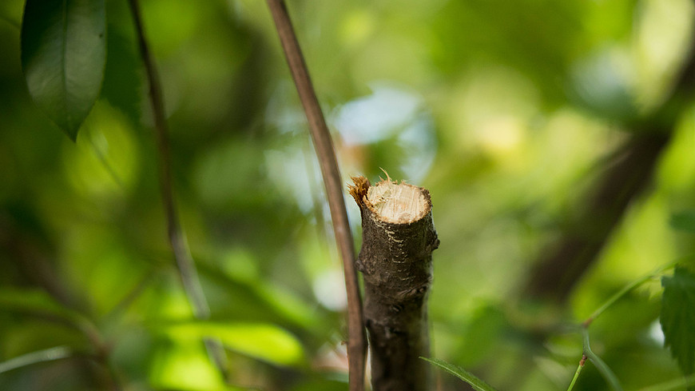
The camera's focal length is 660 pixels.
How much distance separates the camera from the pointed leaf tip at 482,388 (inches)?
7.6 in
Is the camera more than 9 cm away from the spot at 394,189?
Yes
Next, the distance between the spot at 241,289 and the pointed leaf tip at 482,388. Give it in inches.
7.9 in
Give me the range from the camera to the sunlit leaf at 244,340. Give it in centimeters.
33.3 cm
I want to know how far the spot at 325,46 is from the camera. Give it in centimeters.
38.5 cm
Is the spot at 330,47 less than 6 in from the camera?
No
